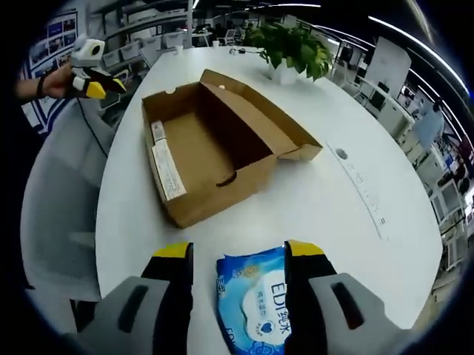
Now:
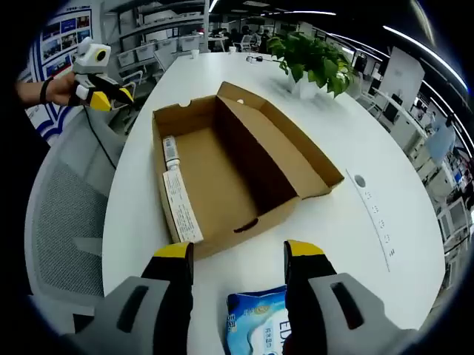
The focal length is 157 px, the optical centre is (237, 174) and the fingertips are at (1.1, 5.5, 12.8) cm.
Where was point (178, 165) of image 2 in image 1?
[166, 142]
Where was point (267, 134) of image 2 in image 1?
[246, 112]
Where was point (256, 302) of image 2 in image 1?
[244, 261]
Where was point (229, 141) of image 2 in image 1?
[212, 121]
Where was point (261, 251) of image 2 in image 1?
[246, 215]
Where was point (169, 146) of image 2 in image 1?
[157, 129]
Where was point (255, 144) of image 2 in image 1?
[236, 118]
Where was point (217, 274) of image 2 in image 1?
[204, 239]
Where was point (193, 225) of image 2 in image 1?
[179, 185]
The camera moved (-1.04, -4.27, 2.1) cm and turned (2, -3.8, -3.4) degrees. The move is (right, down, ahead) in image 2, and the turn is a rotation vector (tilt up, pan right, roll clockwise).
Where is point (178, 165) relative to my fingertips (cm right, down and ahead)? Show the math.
Match in image 1: (166, 142)
Lens distortion: too large to triangulate
Estimated depth ≈ 27.6 cm
Right of the camera ≈ -11.0 cm
Down from the camera ≈ -1.8 cm
From the fingertips = (right, down, depth) - fingertips = (-11.0, -1.8, 27.6) - (1.1, 5.5, 12.8) = (-12.1, -7.3, 14.8) cm
Between the fingers? no
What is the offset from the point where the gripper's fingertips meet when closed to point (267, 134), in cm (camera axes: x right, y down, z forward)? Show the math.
Match in image 1: (246, 112)
Lens distortion: too large to triangulate
Estimated depth ≈ 30.1 cm
Right of the camera ≈ 6.0 cm
Down from the camera ≈ -8.0 cm
From the fingertips = (right, down, depth) - fingertips = (6.0, -8.0, 30.1) - (1.1, 5.5, 12.8) = (4.9, -13.5, 17.3) cm
Between the fingers? no
